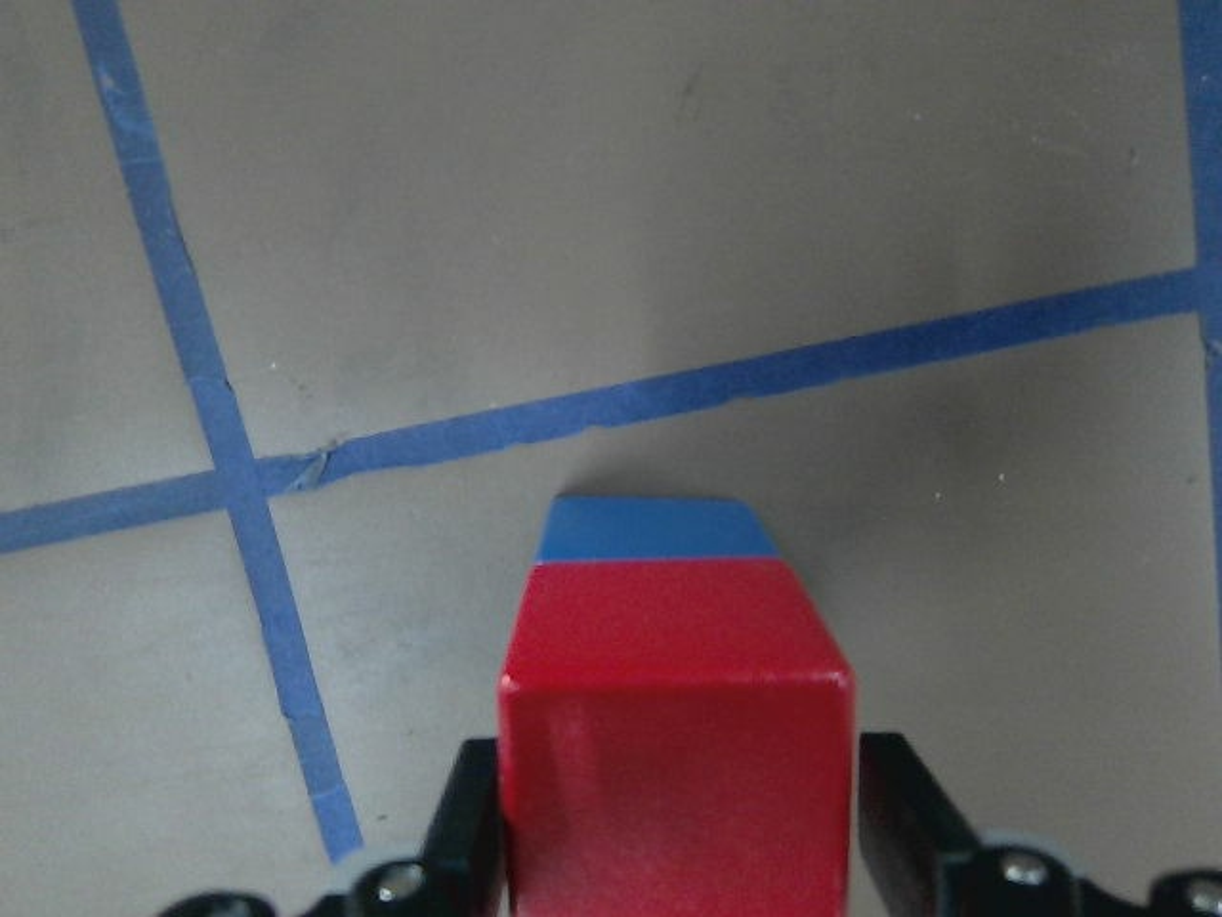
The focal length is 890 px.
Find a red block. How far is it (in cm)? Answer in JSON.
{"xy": [676, 692], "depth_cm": 12.0}
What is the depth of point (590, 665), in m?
0.123
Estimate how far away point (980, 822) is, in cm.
23.4
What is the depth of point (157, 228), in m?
0.204
